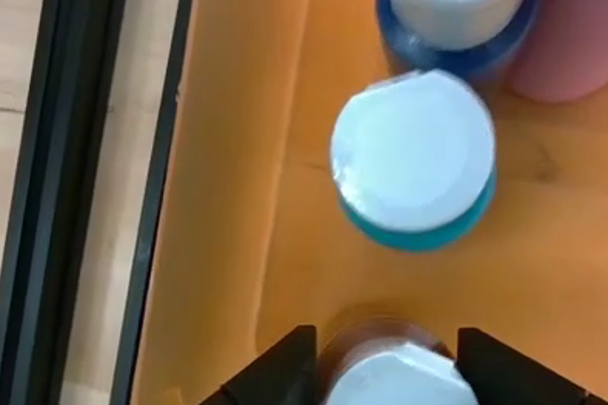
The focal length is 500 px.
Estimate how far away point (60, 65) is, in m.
0.185
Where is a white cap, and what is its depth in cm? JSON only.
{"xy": [413, 157], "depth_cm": 7.9}
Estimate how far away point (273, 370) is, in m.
0.082
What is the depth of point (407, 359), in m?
0.082
